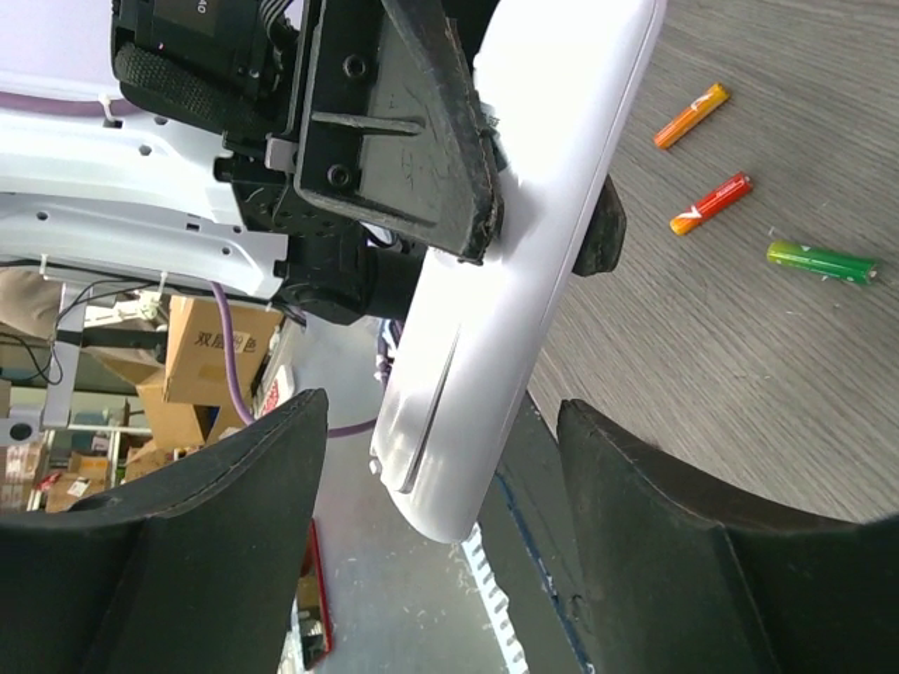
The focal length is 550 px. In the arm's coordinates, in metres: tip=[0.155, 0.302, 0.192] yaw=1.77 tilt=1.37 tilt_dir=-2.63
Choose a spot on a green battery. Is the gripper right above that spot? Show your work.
Green battery: at (857, 270)
Spot straight below the gripper: (441, 403)
Gap right in the image ≈ 0.049 m
Gap up in the image ≈ 0.065 m
Image right, in the arm's axes = (cos(yaw), sin(yaw)) = (cos(1.77), sin(1.77)) = (-0.198, 0.980)
Image up, in the arm's axes = (-sin(yaw), cos(yaw)) = (-0.980, -0.198)
Move = gap right * image right + gap up * image up = 0.049 * (-0.198, 0.980) + 0.065 * (-0.980, -0.198) = (-0.073, 0.035) m
New position = tip + move = (0.155, 0.302) + (-0.073, 0.035) = (0.082, 0.337) m
Length of the move = sqrt((-0.073)^2 + 0.035^2) = 0.081 m
Lined up (within 0.02 m)? 0.081 >= 0.02, so no
